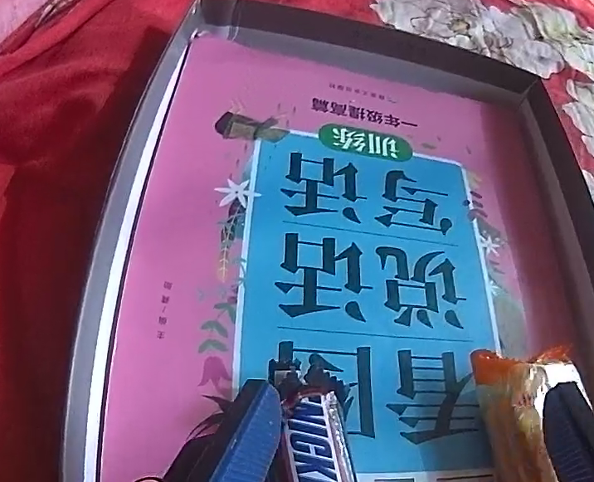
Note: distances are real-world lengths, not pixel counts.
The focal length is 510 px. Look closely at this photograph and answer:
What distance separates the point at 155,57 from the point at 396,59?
0.470 feet

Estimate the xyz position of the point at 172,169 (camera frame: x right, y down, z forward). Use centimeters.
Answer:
(-5.8, -3.2, 23.2)

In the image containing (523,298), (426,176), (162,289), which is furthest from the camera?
(426,176)

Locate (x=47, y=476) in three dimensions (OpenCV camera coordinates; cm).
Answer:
(-9.3, 7.9, 15.3)

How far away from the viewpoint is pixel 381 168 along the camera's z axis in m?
0.26

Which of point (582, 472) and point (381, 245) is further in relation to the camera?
point (381, 245)

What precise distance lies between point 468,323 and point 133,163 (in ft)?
0.53

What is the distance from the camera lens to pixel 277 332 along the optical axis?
0.20 metres

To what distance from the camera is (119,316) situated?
0.19m

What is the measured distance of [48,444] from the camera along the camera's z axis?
6.27 inches

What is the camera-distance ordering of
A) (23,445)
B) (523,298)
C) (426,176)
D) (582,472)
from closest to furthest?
1. (582,472)
2. (23,445)
3. (523,298)
4. (426,176)

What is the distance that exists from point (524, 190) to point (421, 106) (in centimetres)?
7.9

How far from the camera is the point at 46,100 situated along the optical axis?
232mm

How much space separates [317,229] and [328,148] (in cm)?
5.2

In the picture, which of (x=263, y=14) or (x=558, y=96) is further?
(x=558, y=96)

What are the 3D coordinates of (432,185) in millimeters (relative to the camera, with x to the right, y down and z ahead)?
(70, -29, 259)

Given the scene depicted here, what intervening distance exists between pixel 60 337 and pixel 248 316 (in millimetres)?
77

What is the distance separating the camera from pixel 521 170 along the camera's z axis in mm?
279

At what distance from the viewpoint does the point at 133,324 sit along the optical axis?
18.8cm

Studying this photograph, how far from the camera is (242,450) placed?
91 millimetres

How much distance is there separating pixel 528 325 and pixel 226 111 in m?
0.18

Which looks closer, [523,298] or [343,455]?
[343,455]

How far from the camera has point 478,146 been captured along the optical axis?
284 mm
